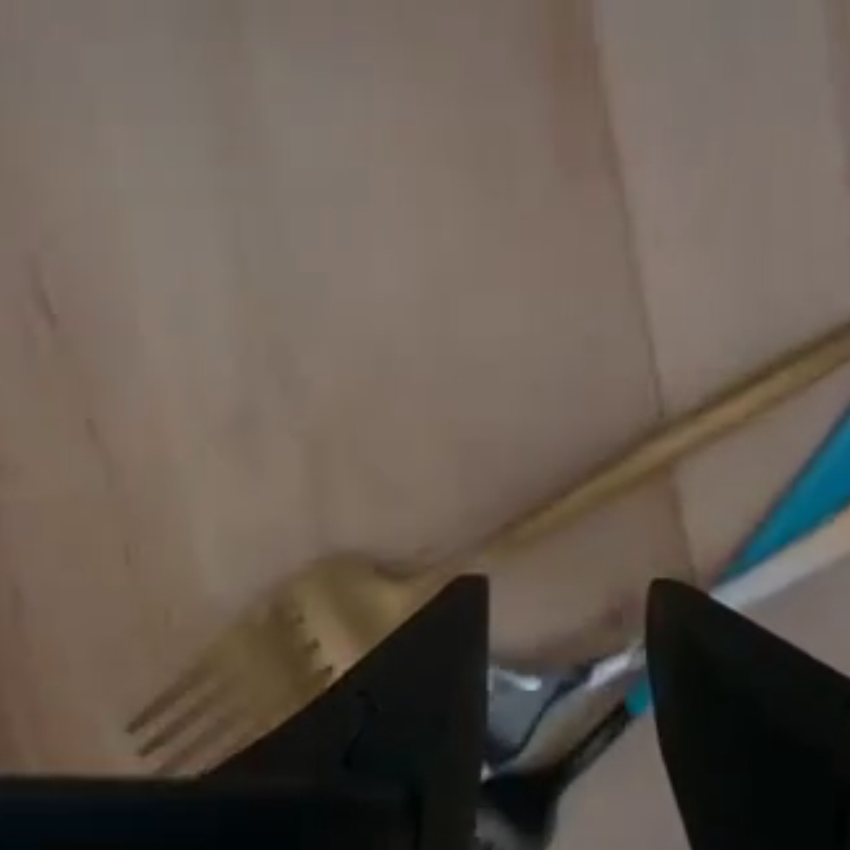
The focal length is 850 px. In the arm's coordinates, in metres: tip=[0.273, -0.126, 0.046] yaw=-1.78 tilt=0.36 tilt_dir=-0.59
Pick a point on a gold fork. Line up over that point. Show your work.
Gold fork: pixel (333, 610)
Where the gripper would land: (520, 573)
Error right in the image ≈ -0.036 m
Error up in the image ≈ -0.006 m
Image right, in the arm's axes = (cos(yaw), sin(yaw)) = (cos(-1.78), sin(-1.78)) = (-0.208, -0.978)
Image up, in the arm's axes = (-sin(yaw), cos(yaw)) = (0.978, -0.208)
Move = error right · image right + error up · image up = -0.036 · (-0.208, -0.978) + (-0.006) · (0.978, -0.208) = (0.002, 0.036) m
Target = tip + move = (0.273, -0.126) + (0.002, 0.036) = (0.275, -0.090) m
Distance to move = √(0.002² + 0.036²) = 0.036 m
Already lined up (within 0.02 m)? 0.036 ≥ 0.02, so no
